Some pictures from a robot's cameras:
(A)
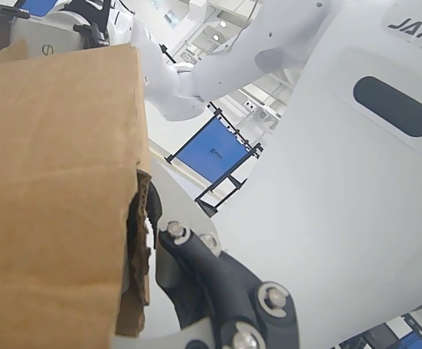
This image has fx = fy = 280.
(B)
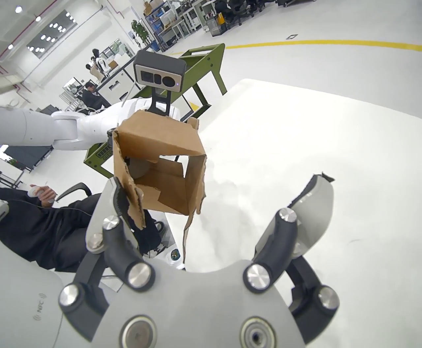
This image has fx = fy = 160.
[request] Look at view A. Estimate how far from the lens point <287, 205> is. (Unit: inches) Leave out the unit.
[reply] 12.8
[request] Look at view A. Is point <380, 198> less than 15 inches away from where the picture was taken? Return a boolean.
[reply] True
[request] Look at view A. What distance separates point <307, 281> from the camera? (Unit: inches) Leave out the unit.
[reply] 11.9
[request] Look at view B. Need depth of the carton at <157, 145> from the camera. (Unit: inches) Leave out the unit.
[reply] 5.9
